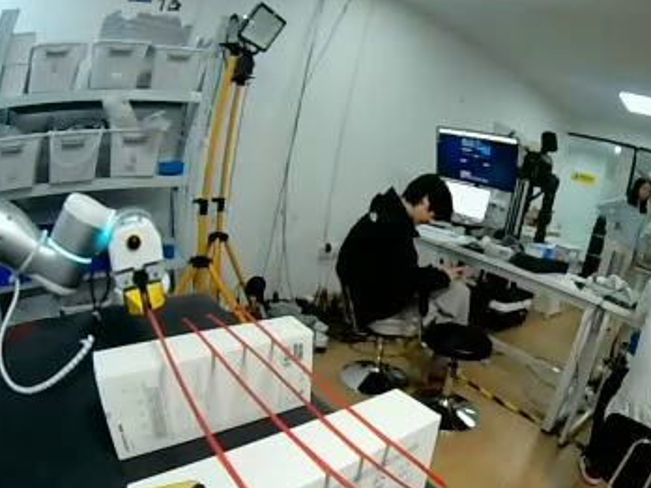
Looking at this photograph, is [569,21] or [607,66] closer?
[569,21]

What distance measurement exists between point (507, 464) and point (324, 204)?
2.272 metres

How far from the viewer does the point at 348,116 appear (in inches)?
119.07

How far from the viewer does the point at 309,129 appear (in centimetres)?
285.6

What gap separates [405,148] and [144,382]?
334.7 centimetres

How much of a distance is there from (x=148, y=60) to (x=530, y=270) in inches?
86.94

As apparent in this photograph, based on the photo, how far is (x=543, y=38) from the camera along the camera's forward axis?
9.468 ft

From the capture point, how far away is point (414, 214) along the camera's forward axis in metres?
1.768

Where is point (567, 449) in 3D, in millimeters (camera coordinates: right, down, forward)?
(1129, 970, 1431)

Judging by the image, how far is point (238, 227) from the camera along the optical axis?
2705 mm

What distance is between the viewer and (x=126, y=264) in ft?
1.744

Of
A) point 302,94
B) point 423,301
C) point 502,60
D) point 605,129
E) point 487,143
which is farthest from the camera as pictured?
point 605,129

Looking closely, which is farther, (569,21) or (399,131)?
(399,131)

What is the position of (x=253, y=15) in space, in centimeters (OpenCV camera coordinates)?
(-40.5, -107.9, 163.2)

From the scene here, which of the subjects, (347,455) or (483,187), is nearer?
(347,455)

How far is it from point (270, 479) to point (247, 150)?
255.4 centimetres

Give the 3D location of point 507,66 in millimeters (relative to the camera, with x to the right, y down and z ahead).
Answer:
(1977, -2229, 4029)

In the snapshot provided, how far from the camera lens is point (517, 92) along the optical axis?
165.74 inches

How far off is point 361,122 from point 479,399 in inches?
89.24

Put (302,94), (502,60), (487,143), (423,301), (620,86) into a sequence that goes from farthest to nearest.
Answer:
(502,60) > (620,86) > (302,94) > (487,143) > (423,301)

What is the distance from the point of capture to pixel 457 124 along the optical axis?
376.2cm

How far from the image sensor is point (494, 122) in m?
4.116

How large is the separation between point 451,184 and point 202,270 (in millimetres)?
1698
